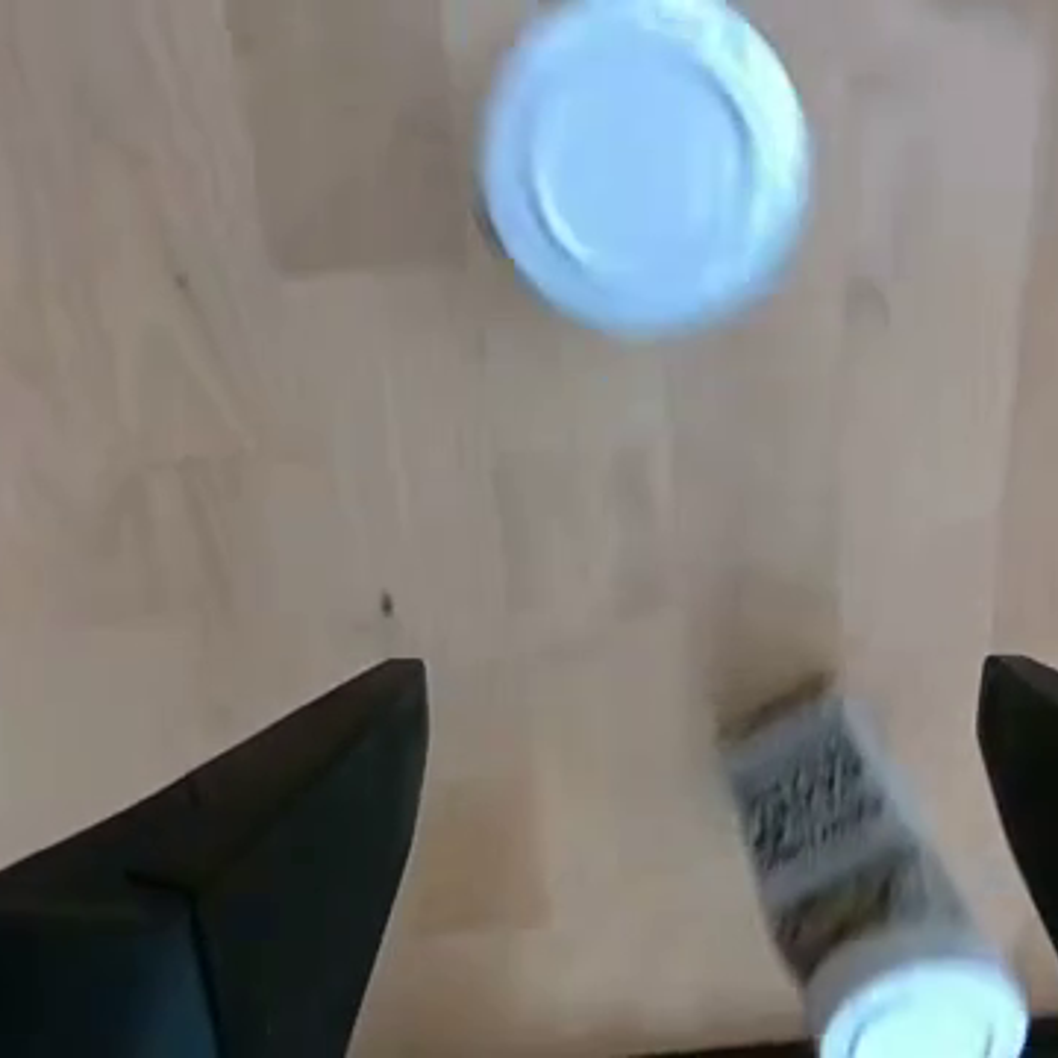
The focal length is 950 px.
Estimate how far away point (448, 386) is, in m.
0.244
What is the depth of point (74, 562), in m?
0.257
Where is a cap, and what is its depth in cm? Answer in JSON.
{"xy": [645, 163], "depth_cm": 12.6}
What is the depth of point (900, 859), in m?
0.215
